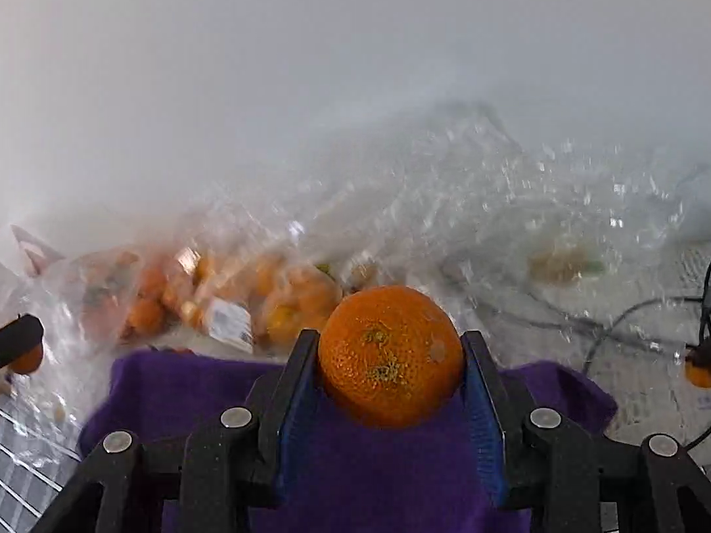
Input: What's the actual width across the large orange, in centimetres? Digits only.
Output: 3.8
